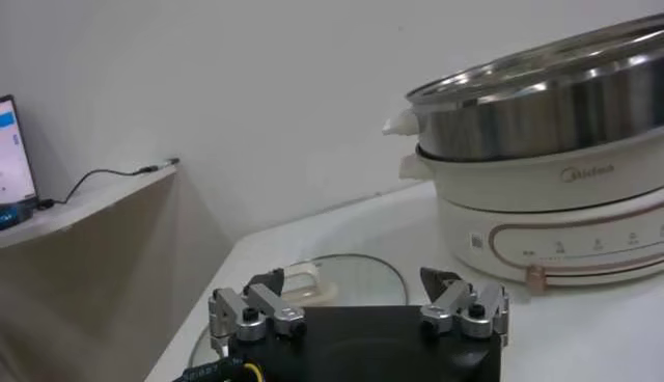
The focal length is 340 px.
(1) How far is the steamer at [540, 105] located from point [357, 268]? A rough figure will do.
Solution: The straight-line distance between the steamer at [540, 105] and point [357, 268] is 0.32 meters.
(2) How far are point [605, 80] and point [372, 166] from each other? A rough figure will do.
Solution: The Euclidean distance from point [605, 80] to point [372, 166] measures 0.52 meters.
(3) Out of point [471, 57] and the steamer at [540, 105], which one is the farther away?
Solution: In terms of distance to the camera, between point [471, 57] and the steamer at [540, 105] the larger belongs to point [471, 57].
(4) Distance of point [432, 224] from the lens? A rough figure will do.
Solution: Seen from the camera, point [432, 224] lies at a depth of 0.56 meters.
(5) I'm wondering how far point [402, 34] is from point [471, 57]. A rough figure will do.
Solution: In the real scene, point [471, 57] and point [402, 34] are separated by 0.15 meters, point to point.
